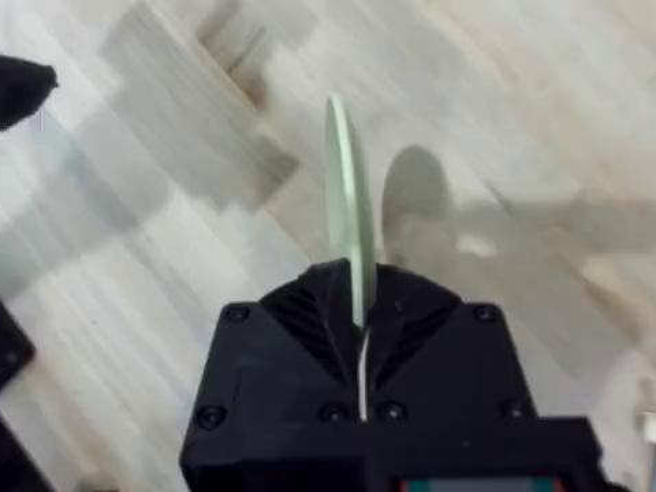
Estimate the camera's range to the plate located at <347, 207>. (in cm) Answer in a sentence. The estimated depth of the plate located at <347, 207> from the camera is 17.4 centimetres.
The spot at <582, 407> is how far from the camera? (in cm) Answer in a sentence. In this image, the depth of the spot at <582, 407> is roughly 34.2 centimetres.
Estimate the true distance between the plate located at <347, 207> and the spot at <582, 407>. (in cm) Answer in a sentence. The direct distance between the plate located at <347, 207> and the spot at <582, 407> works out to 27.2 centimetres.
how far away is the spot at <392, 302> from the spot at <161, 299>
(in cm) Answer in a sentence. As the crow flies, the spot at <161, 299> to the spot at <392, 302> is 31.0 centimetres.
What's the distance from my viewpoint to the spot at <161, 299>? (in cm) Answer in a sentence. The range from the camera to the spot at <161, 299> is 42.4 centimetres.
